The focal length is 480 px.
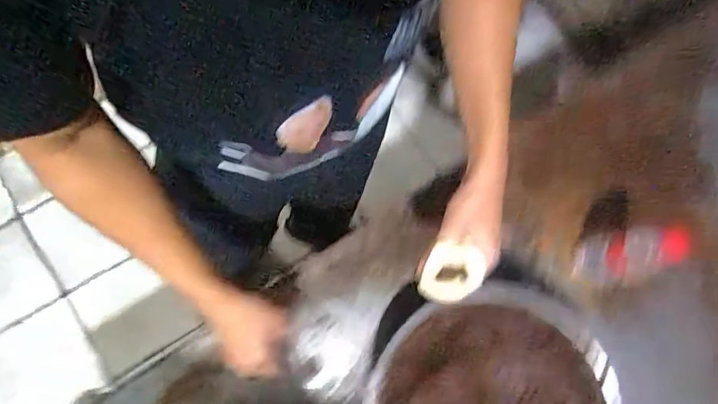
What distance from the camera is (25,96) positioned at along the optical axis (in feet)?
1.152

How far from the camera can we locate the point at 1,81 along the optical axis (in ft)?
1.105

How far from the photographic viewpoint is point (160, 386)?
29.26 inches

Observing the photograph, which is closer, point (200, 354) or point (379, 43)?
point (379, 43)

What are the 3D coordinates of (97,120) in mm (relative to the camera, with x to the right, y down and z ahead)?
(-238, -74, 442)

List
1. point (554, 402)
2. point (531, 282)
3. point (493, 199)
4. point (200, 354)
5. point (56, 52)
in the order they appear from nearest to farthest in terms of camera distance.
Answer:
1. point (56, 52)
2. point (493, 199)
3. point (554, 402)
4. point (200, 354)
5. point (531, 282)

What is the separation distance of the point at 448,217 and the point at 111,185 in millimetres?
340

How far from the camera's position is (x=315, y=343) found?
30.69 inches

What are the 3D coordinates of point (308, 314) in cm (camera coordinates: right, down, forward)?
(-8.2, 18.5, 79.9)

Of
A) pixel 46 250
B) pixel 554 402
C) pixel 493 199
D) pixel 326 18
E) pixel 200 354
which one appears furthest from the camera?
pixel 46 250

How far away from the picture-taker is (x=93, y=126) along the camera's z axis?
0.438 m

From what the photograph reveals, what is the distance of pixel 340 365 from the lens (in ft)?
2.506

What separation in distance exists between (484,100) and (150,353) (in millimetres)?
1287

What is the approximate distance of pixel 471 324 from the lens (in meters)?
0.711

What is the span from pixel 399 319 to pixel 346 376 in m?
0.121

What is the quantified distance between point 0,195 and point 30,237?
18.4 centimetres

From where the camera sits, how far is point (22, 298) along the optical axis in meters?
1.608

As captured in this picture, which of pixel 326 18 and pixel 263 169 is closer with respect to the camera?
pixel 326 18

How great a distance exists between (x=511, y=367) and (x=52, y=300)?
157.7 centimetres

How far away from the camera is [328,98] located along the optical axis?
44.1 cm

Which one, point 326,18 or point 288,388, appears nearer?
point 326,18

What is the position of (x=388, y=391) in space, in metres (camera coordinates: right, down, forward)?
(0.042, 0.264, 0.673)

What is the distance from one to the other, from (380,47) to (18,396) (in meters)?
1.673
